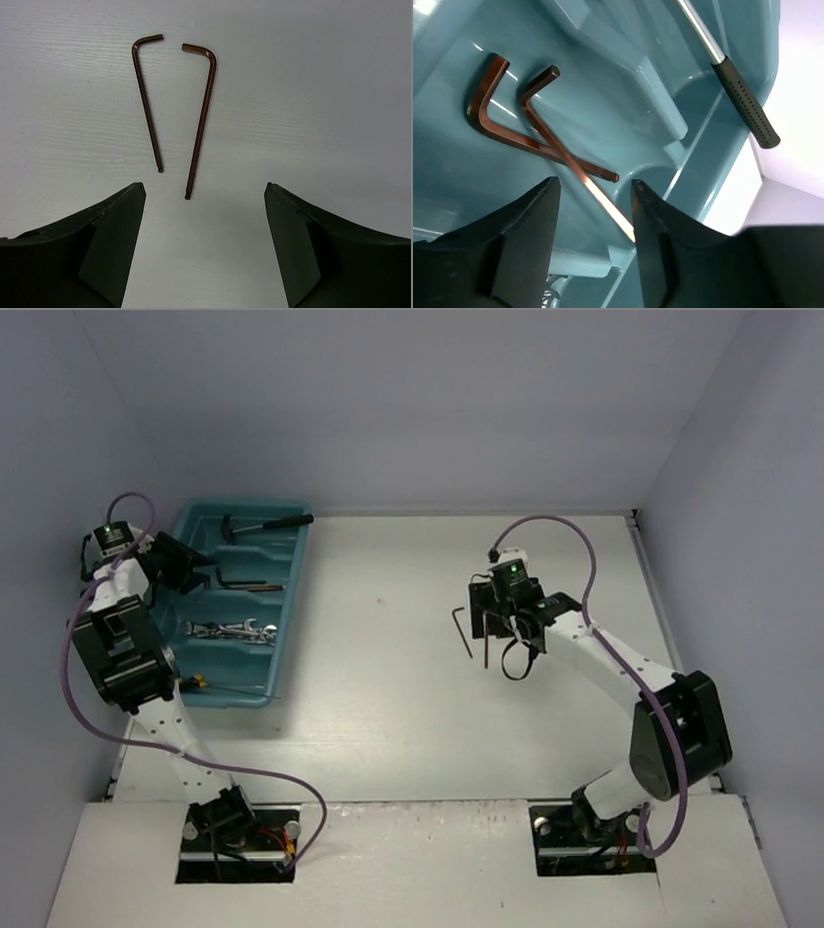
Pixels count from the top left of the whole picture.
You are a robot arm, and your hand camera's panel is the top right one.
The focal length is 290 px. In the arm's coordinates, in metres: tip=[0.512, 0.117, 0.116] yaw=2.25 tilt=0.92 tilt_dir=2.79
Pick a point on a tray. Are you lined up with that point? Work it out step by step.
Tray: pixel (441, 154)
Spot straight below the gripper: (520, 145)
Gap right in the picture ≈ -0.046 m
Gap up in the picture ≈ 0.009 m (as if seen from straight overhead; perspective puts the point's pixel below the landing spot)
Picture right, in the arm's axes = (cos(yaw), sin(yaw)) = (cos(2.25), sin(2.25)) = (-0.628, 0.778)
Picture up, in the arm's axes = (-sin(yaw), cos(yaw)) = (-0.778, -0.628)
Move = gap right × picture right + gap up × picture up = -0.046 × (-0.628, 0.778) + 0.009 × (-0.778, -0.628) = (0.022, -0.041) m
Goal = tip + move = (0.512, 0.117) + (0.022, -0.041) = (0.534, 0.076) m
Distance to move = √(0.022² + (-0.041)²) = 0.047 m
Lined up (within 0.02 m)? 0.047 ≥ 0.02, so no
